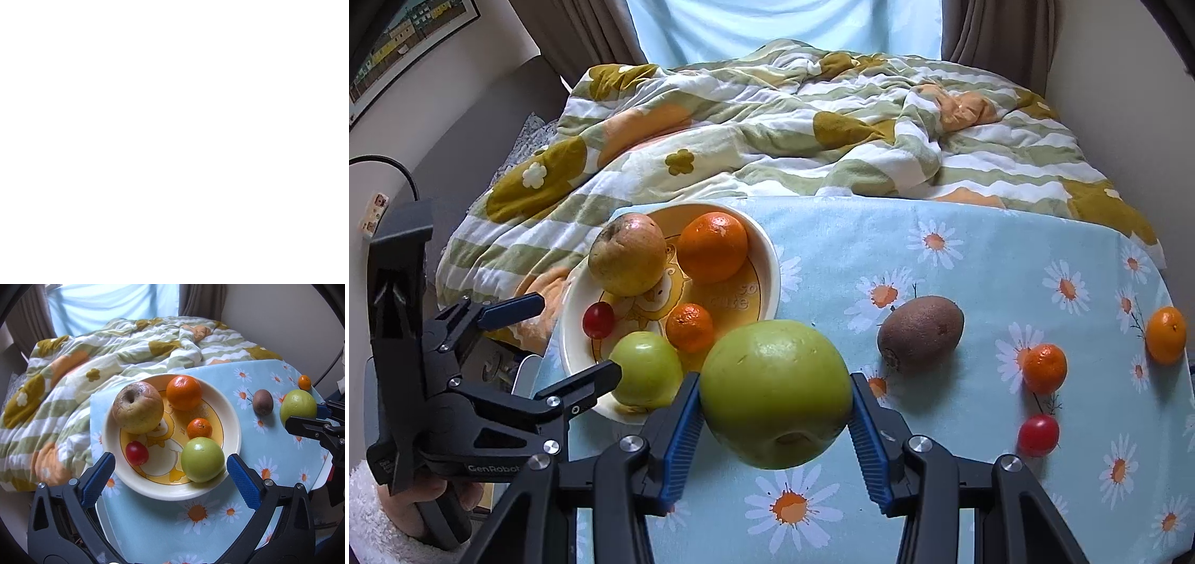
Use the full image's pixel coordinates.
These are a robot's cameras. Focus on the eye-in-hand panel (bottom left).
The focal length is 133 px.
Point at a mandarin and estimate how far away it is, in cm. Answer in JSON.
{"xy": [199, 428], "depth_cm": 17.3}
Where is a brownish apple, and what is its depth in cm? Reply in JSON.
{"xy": [138, 407], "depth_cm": 15.1}
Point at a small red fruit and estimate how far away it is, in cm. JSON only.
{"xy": [136, 453], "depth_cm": 15.9}
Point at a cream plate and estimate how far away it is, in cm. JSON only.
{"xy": [232, 421], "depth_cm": 18.8}
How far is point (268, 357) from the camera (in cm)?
52.2
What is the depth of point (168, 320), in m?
0.86
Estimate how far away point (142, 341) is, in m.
0.60
